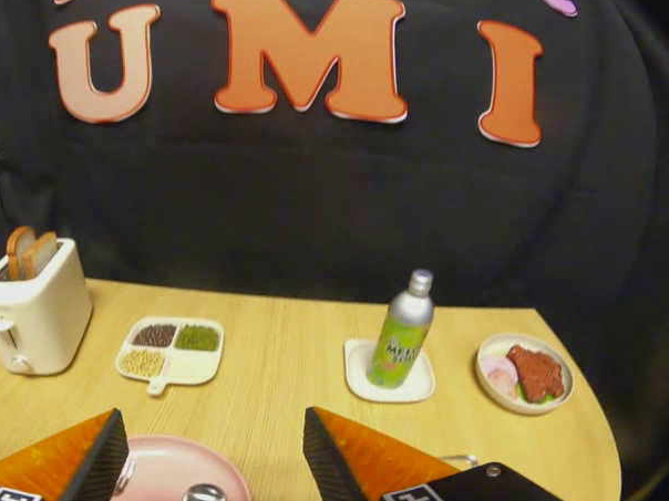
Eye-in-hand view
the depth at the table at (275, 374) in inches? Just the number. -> 19.7
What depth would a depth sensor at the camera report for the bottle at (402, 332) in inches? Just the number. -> 17.4
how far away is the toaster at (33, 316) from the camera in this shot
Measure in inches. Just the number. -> 13.2
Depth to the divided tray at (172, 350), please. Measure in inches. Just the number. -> 19.2
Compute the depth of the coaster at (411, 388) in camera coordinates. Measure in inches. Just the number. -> 19.4
